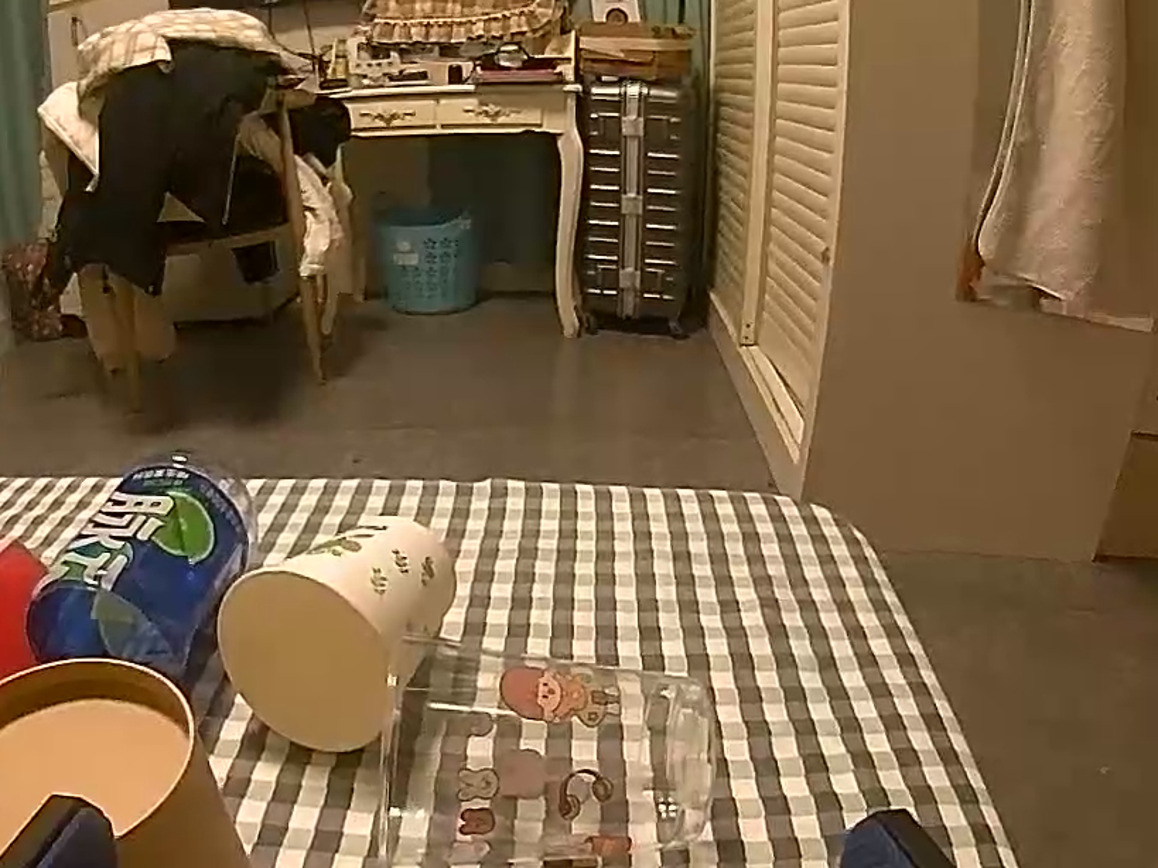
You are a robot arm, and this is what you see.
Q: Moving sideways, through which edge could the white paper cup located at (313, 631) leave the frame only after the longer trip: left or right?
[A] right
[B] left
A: [A]
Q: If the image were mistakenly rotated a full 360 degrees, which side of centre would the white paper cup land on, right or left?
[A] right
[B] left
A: [B]
